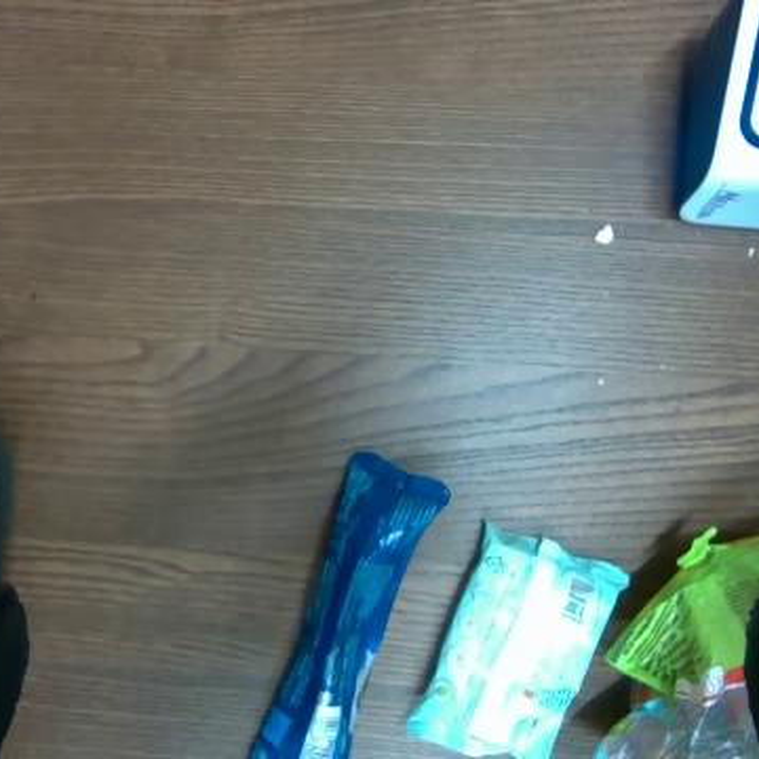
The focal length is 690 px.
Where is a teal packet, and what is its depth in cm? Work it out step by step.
Location: (538, 599)
Opposite edges: (451, 626), (583, 677)
Size in the image = sqrt((583 - 451)^2 + (677 - 626)^2) = 142 px
True size: about 7.5 cm
Depth = focal length * true size / size in the image = 690 * 7.5 / 142 = 36.4 cm
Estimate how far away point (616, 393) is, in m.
0.410
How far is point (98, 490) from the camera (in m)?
0.412
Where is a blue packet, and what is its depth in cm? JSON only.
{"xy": [395, 502], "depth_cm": 37.7}
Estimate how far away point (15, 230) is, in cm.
42.4
